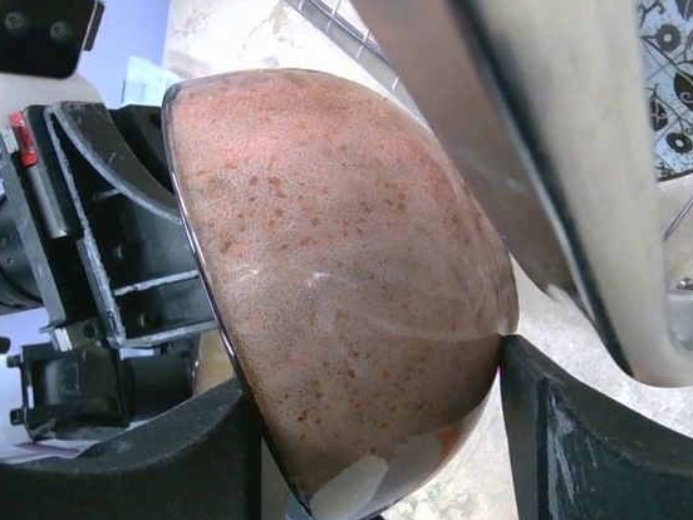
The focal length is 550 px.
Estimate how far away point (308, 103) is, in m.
0.111
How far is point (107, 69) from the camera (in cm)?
65.6
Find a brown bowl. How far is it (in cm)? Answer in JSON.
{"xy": [355, 266], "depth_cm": 10.1}
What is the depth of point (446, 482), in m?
0.304
